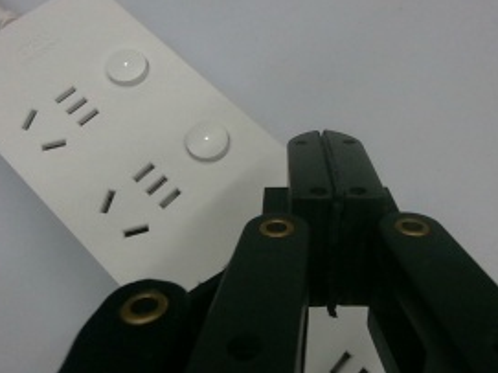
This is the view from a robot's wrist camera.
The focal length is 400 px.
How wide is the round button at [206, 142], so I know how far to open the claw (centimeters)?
1.5 centimeters.

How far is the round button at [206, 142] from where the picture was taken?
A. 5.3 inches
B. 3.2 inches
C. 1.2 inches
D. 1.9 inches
A. 5.3 inches

